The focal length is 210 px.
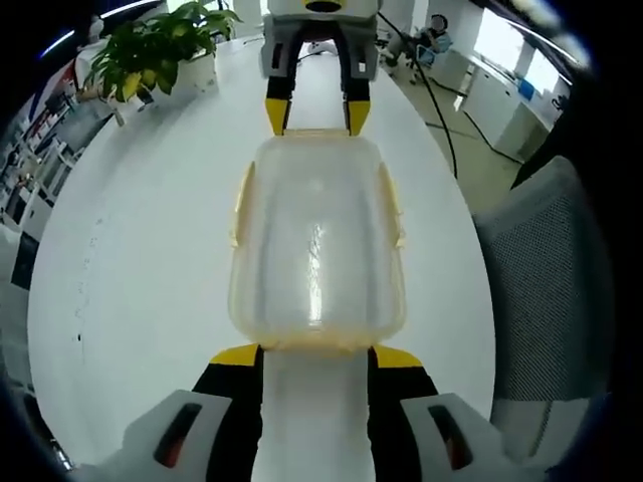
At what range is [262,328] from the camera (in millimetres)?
155

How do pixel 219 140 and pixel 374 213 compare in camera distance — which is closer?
pixel 374 213

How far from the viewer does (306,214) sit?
0.19 m

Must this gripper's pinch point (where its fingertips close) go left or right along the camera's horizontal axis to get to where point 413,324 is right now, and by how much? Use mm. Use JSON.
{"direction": "right", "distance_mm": 93}

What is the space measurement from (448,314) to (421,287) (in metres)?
0.04

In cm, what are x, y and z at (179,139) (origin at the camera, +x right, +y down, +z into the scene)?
(-26.1, -20.6, 29.9)

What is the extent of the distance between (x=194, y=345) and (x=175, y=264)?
0.09 meters

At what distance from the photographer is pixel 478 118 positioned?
173.6 centimetres

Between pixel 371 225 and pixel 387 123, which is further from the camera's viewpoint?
pixel 387 123

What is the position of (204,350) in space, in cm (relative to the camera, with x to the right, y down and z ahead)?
(-10.9, 9.8, 16.6)

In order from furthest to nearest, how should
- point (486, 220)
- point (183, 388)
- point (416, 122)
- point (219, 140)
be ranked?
point (416, 122) → point (219, 140) → point (486, 220) → point (183, 388)

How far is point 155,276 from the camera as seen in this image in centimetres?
19.4

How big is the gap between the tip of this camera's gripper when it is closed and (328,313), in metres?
0.04

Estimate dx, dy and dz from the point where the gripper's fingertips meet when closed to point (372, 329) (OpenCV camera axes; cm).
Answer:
(4.5, 1.4, 3.2)

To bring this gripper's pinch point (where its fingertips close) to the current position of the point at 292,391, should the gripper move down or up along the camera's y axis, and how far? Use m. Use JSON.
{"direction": "down", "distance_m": 0.074}

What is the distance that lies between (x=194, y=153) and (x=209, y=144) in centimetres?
2.9

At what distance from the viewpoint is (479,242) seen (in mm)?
226

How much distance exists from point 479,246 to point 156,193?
458 millimetres

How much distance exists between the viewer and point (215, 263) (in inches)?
7.96

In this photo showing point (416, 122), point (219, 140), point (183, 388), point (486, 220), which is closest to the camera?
point (183, 388)

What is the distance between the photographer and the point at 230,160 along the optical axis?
26.4 centimetres

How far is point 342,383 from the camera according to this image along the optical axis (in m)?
0.16

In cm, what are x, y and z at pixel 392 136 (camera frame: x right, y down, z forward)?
(11.8, -17.8, 28.9)

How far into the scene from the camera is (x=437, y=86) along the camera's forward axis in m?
2.22

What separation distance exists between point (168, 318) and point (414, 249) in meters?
0.27

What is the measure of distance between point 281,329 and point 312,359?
43 mm

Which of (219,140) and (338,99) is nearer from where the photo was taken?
(219,140)
